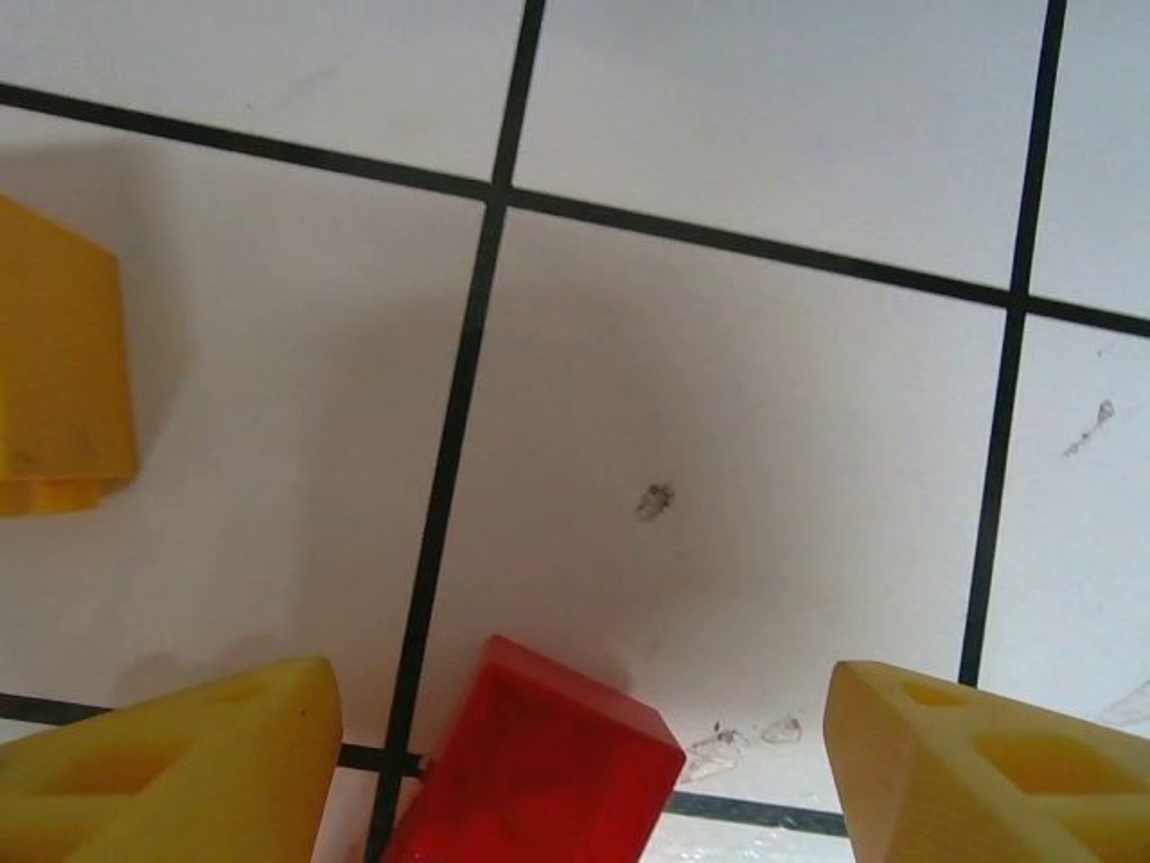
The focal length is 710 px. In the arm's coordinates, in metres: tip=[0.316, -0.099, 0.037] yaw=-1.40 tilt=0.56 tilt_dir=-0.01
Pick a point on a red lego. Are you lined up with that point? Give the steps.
Red lego: at (529, 766)
Where the gripper would land: (567, 662)
Gap right in the image ≈ -0.006 m
Gap up in the image ≈ -0.013 m
Image right, in the arm's axes = (cos(yaw), sin(yaw)) = (cos(-1.40), sin(-1.40)) = (0.170, -0.985)
Image up, in the arm's axes = (-sin(yaw), cos(yaw)) = (0.985, 0.170)
Move = gap right × image right + gap up × image up = -0.006 × (0.170, -0.985) + (-0.013) × (0.985, 0.170) = (-0.014, 0.004) m
New position = tip + move = (0.316, -0.099) + (-0.014, 0.004) = (0.302, -0.095) m
Distance to move = √((-0.014)² + 0.004²) = 0.015 m
Lined up (within 0.02 m)? 0.015 < 0.02, so yes
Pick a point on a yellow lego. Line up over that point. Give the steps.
Yellow lego: at (56, 387)
Where the gripper would land: (567, 662)
Gap right in the image ≈ -0.076 m
Gap up in the image ≈ 0.042 m
Image right, in the arm's axes = (cos(yaw), sin(yaw)) = (cos(-1.40), sin(-1.40)) = (0.170, -0.985)
Image up, in the arm's axes = (-sin(yaw), cos(yaw)) = (0.985, 0.170)
Move = gap right × image right + gap up × image up = -0.076 × (0.170, -0.985) + 0.042 × (0.985, 0.170) = (0.028, 0.082) m
New position = tip + move = (0.316, -0.099) + (0.028, 0.082) = (0.344, -0.017) m
Distance to move = √(0.028² + 0.082²) = 0.087 m
Already lined up (within 0.02 m)? 0.087 ≥ 0.02, so no
